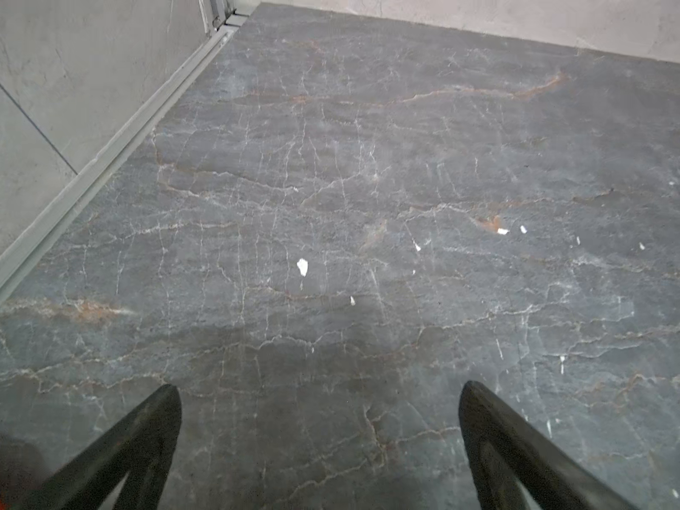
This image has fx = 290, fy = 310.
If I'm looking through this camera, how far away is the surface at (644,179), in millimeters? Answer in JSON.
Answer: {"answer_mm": 228}
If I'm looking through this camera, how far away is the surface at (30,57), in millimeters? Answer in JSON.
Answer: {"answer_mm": 193}
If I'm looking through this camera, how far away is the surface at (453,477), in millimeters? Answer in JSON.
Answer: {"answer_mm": 125}
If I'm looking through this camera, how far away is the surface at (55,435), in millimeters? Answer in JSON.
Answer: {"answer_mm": 117}
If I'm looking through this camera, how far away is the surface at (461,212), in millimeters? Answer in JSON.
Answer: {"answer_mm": 197}
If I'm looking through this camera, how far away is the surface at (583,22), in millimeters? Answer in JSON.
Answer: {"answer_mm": 341}
